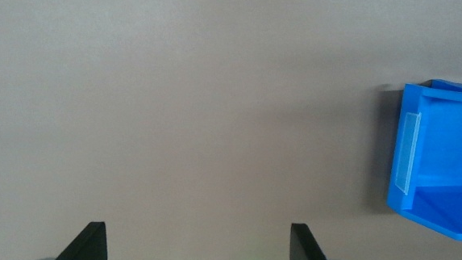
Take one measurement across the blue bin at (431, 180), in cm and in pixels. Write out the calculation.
True size ≈ 25.1 cm
Opposite edges: (430, 85), (430, 228)
Size in pixels = 228 − 85 = 143 px
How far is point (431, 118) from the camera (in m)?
0.591
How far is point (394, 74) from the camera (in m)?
0.574
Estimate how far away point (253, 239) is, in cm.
68.8
